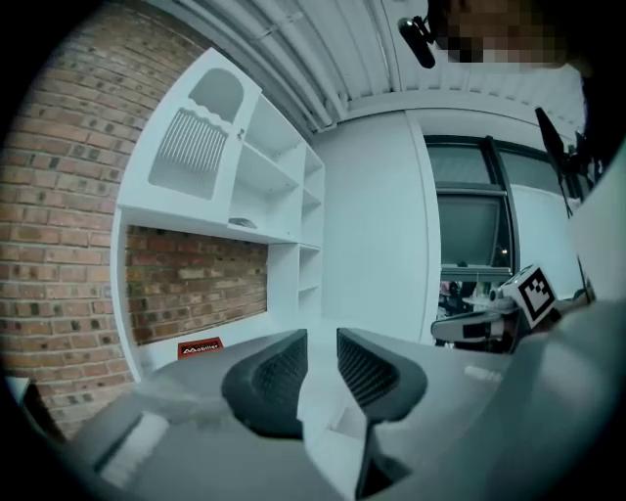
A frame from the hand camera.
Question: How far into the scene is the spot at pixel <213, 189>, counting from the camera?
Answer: In this image, the depth of the spot at pixel <213, 189> is roughly 35.6 centimeters.

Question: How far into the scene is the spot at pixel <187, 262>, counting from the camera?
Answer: In this image, the depth of the spot at pixel <187, 262> is roughly 52.7 centimeters.

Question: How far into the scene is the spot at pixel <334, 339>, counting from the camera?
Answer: In this image, the depth of the spot at pixel <334, 339> is roughly 72.5 centimeters.

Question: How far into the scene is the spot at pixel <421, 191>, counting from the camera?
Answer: In this image, the depth of the spot at pixel <421, 191> is roughly 99.6 centimeters.

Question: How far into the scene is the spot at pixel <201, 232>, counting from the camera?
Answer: In this image, the depth of the spot at pixel <201, 232> is roughly 49.7 centimeters.

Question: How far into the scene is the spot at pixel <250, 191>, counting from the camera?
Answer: In this image, the depth of the spot at pixel <250, 191> is roughly 74.3 centimeters.

